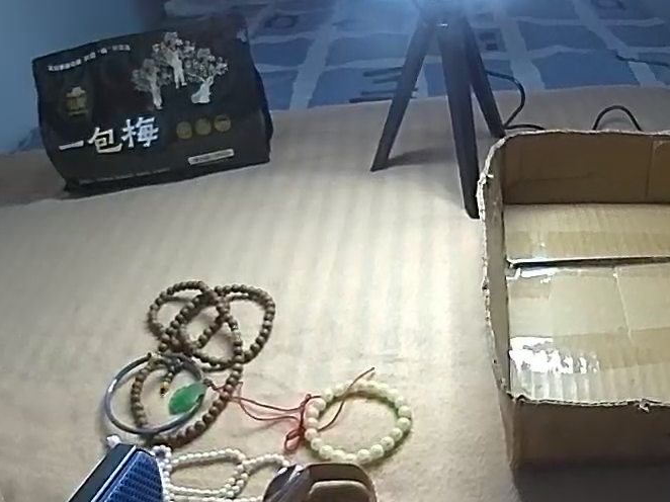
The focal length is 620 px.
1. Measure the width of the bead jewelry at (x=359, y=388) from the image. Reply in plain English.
61 mm or so.
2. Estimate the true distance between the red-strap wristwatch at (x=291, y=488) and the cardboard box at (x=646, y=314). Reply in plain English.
~242 mm
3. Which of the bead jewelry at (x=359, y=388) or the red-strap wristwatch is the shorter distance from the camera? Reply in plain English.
the red-strap wristwatch
